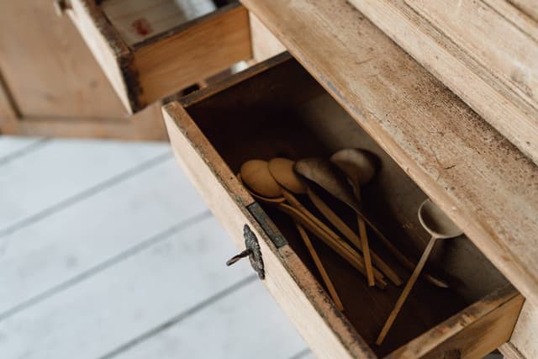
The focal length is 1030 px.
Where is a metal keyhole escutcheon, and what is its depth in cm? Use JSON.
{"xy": [250, 252], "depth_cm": 138.8}
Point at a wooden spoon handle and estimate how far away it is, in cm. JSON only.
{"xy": [406, 292], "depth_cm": 136.6}
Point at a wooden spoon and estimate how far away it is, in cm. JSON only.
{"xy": [345, 195], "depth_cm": 147.3}
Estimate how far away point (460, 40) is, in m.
1.247
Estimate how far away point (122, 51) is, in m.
1.510
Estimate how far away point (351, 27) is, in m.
1.388
